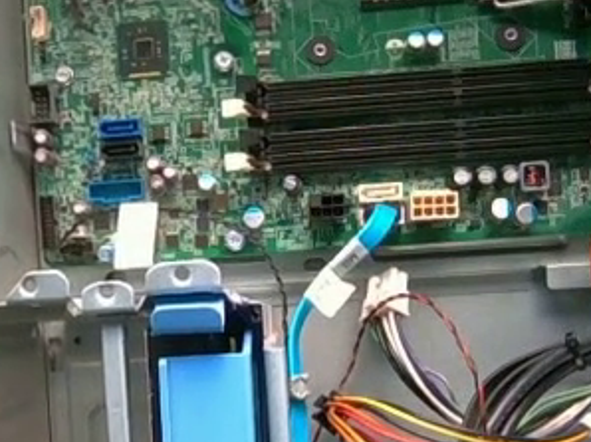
Let me know the depth of the motherboard. No need to be exact. Tell me briefly. Answer: 13 in, roughly.
Verify: width of the small square chip at (141, 38) > 0.33 in? (yes/no) Answer: Yes.
How far away does the small square chip at (141, 38) sit from the point where this was shot? No need to be exact. Tell me briefly. Answer: 13 in from the camera.
how far the small square chip at (141, 38) from the motherboard at (270, 36)
No need to be exact. Answer in a sentence. Answer: That's roughly 2 in.
